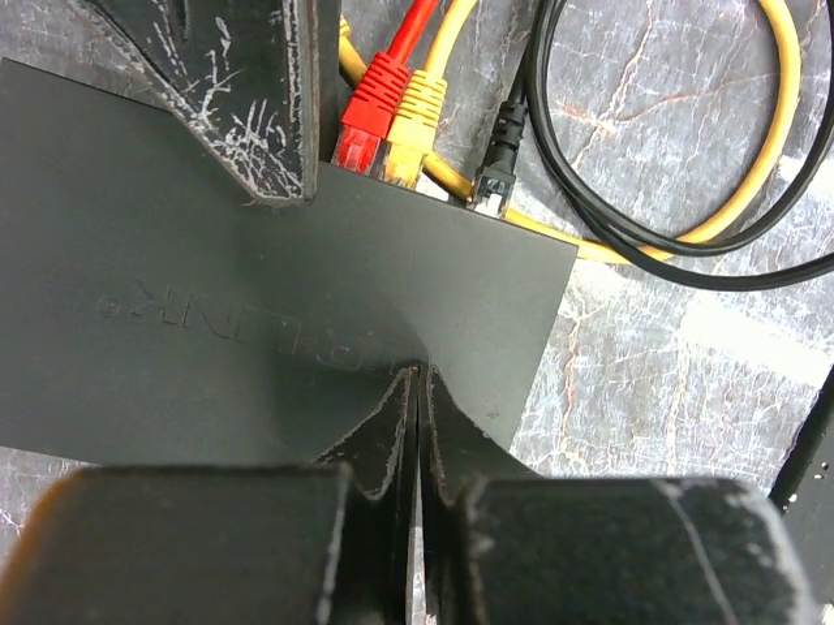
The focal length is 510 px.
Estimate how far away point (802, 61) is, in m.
0.190
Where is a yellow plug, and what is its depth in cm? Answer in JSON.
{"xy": [412, 133], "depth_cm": 15.2}
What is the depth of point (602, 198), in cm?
18.4
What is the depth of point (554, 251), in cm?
15.3
